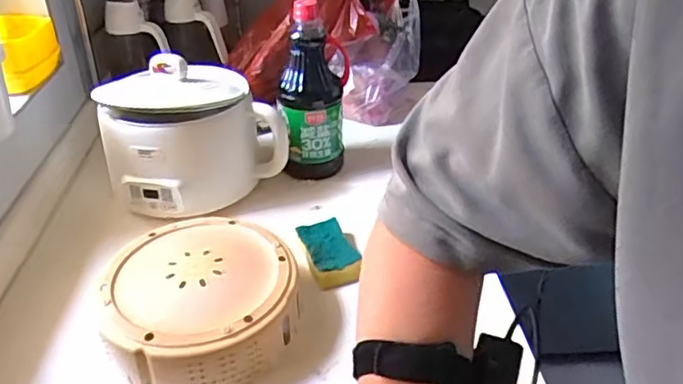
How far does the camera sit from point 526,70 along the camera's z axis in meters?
0.289

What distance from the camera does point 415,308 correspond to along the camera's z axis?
0.368 meters

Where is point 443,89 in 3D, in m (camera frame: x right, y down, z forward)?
(0.064, -0.064, 0.369)

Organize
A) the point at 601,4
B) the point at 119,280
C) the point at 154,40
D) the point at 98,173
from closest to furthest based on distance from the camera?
1. the point at 601,4
2. the point at 119,280
3. the point at 98,173
4. the point at 154,40

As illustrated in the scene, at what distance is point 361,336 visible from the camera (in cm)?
38.5

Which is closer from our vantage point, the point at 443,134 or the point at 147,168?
the point at 443,134

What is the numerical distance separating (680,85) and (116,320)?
50.5cm

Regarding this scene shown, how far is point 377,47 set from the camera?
3.531 ft

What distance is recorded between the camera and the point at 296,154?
85.9 centimetres

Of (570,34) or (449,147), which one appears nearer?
(570,34)

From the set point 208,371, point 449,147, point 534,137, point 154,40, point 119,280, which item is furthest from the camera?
point 154,40

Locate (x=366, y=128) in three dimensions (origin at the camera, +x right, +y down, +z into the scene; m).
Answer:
(0.044, -0.111, 1.033)

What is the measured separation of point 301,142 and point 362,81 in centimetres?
23.1

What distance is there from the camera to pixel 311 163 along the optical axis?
873 mm

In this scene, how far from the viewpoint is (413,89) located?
109.5 centimetres

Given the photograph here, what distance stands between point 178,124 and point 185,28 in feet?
1.352

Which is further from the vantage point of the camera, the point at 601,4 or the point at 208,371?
the point at 208,371

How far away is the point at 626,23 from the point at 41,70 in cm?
79.5

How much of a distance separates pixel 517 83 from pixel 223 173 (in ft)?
1.852

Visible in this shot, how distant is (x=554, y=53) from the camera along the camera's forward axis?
0.279 meters

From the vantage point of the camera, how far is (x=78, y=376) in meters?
0.572

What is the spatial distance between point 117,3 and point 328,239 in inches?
21.78

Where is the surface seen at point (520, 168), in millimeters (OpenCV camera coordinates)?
(93, -12, 310)
